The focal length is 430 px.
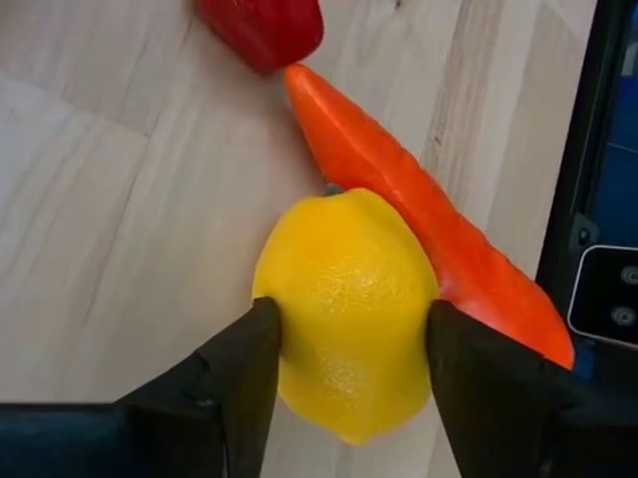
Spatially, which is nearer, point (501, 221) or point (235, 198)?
point (235, 198)

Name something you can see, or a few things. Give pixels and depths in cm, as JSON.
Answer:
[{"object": "orange carrot", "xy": [429, 227], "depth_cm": 12.9}, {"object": "small red chilli", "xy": [263, 27], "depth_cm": 11.2}, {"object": "yellow lemon", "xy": [351, 325], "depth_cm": 9.8}]

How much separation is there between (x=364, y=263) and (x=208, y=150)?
0.056m

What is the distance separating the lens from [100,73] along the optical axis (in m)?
0.106

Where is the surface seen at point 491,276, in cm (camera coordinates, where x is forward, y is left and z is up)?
(13.7, -5.4, -1.2)

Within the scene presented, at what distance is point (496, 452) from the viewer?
7.5 cm

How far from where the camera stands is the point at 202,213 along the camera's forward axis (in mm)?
122

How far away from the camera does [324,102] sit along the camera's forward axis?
120 mm

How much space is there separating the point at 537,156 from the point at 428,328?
0.144 metres

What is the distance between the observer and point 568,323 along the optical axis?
0.205 meters

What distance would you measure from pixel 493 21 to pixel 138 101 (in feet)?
0.506

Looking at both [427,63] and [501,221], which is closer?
[427,63]

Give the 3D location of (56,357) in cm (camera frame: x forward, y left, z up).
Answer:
(10.4, 6.6, -3.0)

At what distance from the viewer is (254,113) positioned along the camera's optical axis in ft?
0.424

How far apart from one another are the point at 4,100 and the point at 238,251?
0.225 feet

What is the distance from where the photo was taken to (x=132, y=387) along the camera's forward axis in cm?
6.1

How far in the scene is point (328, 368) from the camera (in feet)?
0.327

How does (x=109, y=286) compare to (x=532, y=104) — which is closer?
(x=109, y=286)
